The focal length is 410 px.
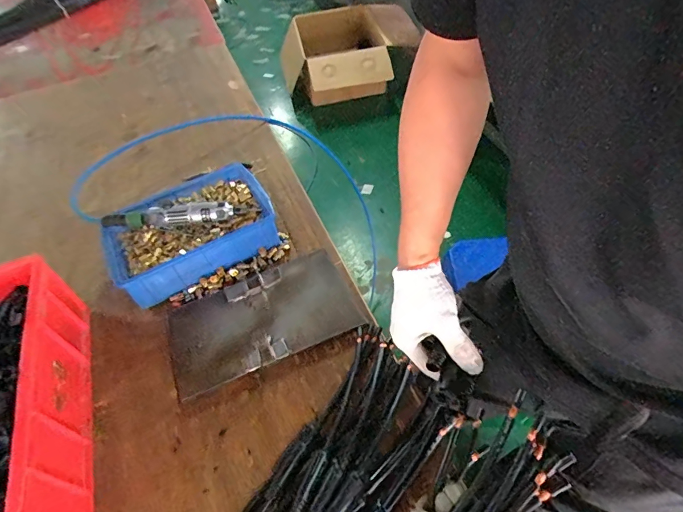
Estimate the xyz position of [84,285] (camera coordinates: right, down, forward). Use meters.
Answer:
(-0.522, 0.060, 0.838)

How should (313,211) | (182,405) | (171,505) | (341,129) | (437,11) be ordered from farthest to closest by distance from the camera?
(341,129), (313,211), (182,405), (171,505), (437,11)

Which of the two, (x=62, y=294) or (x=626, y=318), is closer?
(x=626, y=318)

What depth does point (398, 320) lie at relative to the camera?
0.49 meters

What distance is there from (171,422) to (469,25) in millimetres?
607

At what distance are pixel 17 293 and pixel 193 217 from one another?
288 millimetres

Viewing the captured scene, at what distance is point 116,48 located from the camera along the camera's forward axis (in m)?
1.55

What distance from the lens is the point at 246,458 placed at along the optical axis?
0.54 m

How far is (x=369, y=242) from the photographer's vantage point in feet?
5.85

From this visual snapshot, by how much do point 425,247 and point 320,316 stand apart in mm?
263

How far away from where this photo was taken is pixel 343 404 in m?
0.57

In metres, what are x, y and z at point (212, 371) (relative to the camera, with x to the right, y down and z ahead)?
(-0.194, 0.173, 0.618)

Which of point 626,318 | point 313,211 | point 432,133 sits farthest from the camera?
point 313,211

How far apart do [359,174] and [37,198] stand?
1.34 meters

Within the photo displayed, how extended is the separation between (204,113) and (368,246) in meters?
0.83

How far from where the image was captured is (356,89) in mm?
2298

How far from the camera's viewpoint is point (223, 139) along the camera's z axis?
103.6cm

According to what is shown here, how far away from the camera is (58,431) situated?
0.53 m

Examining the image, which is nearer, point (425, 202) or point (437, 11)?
point (437, 11)

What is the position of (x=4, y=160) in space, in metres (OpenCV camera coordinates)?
(-0.953, -0.271, 1.168)

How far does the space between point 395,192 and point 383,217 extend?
0.515 feet

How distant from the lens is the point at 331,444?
1.700 feet
